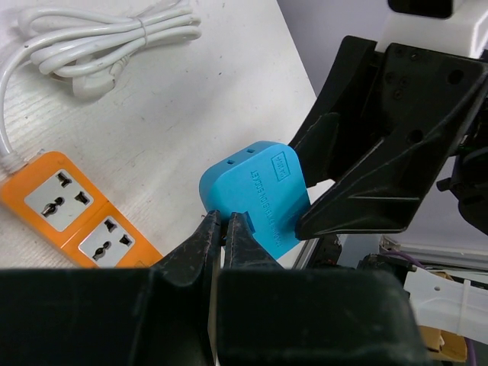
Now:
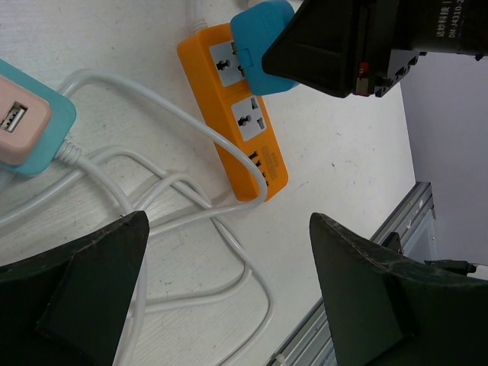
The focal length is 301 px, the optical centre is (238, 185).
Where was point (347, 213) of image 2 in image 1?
hidden
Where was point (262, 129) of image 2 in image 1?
[129, 245]
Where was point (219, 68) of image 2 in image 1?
[47, 214]
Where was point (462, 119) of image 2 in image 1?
hidden
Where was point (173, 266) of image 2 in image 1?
out of view
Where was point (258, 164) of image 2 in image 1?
hidden
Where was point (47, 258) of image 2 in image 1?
on the gripper
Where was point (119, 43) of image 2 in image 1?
out of view
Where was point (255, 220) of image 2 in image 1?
hidden
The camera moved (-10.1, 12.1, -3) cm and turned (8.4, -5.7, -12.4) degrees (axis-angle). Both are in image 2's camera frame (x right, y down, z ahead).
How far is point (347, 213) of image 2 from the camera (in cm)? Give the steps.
In image 1: hidden, so can't triangulate
Depth ≈ 44.2 cm
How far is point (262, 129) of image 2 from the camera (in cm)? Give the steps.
In image 1: (129, 245)
Lens distortion: small
Without the rotation = (129, 245) rotated by (-8.4, 5.7, 12.4) degrees = (144, 267)
Disparity in y = 267 − 129 = 138 px
Pixels from centre = 267 − 185 = 82 px
Depth = (focal length × move down − pixels from centre × move ahead) / disparity = (301 × 12.1 − 82 × (-3)) / 138 = (3642.1 − (-246)) / 138 = 3888.1 / 138 = 28.2 cm
